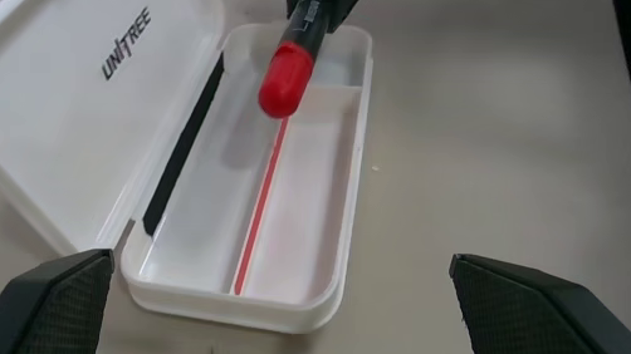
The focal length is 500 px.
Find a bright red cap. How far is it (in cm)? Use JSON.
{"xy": [289, 73], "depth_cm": 20.0}
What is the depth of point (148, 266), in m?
0.225
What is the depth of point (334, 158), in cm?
25.5
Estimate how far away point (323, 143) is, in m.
0.263
